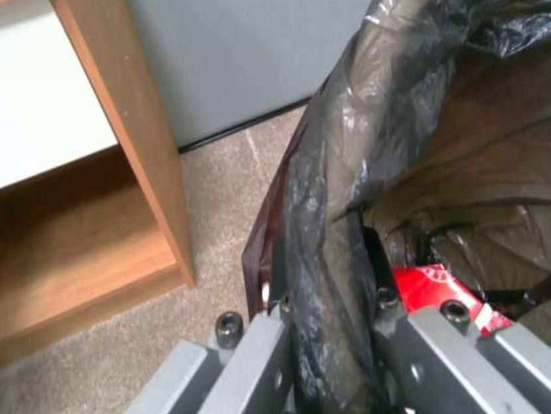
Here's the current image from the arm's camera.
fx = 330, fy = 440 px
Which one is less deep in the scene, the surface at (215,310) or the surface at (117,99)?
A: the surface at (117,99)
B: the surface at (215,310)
A: the surface at (117,99)

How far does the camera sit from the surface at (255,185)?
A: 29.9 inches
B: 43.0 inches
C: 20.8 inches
A: 29.9 inches

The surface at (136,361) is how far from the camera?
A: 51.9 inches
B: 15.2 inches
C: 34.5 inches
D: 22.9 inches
D: 22.9 inches

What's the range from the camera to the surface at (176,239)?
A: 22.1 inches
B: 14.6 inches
A: 22.1 inches

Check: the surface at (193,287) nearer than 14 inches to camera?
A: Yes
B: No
B: No

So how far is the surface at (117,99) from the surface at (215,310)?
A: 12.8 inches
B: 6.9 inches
A: 12.8 inches

